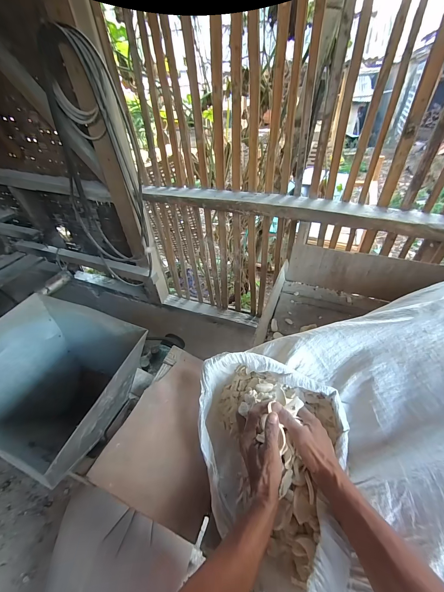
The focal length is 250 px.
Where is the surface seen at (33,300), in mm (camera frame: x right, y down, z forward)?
(-380, 9, 503)

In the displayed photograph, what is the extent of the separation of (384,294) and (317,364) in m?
0.516

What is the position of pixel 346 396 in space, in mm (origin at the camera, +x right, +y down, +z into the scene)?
(257, 207, 514)

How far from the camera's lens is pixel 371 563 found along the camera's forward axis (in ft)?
1.004

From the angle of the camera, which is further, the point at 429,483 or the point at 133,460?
the point at 133,460

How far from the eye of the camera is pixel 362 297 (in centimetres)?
88.4

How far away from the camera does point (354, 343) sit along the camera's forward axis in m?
0.534

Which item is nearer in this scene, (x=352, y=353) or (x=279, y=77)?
(x=352, y=353)

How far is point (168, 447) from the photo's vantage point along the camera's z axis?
49.9 centimetres

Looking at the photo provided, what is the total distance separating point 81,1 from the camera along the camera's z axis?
26.84 inches

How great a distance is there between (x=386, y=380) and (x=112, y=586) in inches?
35.06

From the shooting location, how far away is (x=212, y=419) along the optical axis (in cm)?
55.9

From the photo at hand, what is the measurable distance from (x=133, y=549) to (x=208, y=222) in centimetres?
108.8

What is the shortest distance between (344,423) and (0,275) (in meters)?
2.105

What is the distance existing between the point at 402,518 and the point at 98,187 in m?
1.357

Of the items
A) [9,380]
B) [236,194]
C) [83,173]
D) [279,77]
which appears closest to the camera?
[9,380]

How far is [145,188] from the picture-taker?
100.3 centimetres

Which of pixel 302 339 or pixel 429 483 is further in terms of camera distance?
pixel 302 339

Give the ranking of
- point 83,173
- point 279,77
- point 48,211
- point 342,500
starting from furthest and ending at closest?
point 48,211 → point 83,173 → point 279,77 → point 342,500

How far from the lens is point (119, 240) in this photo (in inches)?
51.58

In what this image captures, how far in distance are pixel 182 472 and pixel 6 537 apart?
1.325 meters

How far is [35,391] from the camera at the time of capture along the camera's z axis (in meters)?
0.487

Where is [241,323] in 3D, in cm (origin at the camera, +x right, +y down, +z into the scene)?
(10.3, 14.3, 129.7)
